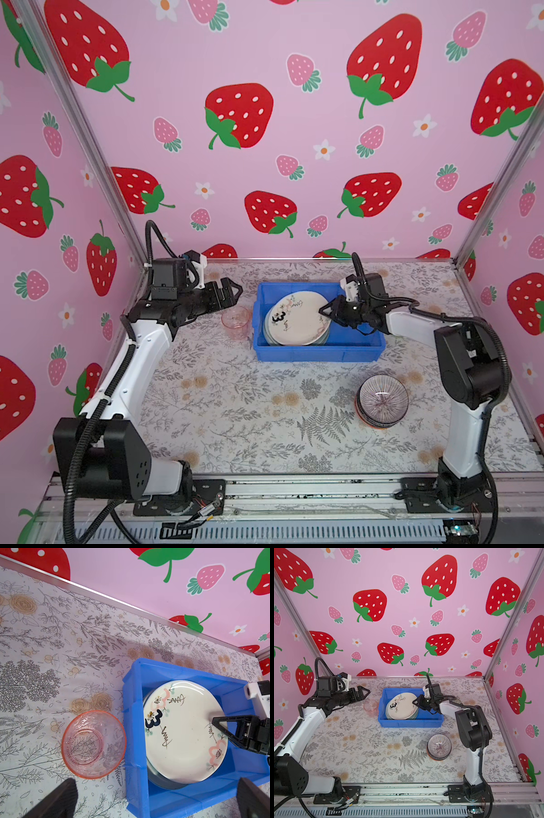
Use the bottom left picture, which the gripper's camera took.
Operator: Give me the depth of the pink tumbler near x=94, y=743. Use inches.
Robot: 12.4 in
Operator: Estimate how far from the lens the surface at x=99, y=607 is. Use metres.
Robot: 0.421 m
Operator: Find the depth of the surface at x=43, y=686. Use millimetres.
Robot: 315 mm
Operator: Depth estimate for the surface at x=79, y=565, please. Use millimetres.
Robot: 398 mm
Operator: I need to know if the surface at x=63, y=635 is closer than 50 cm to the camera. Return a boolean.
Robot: True
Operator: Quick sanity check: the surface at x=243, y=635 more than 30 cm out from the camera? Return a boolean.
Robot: True
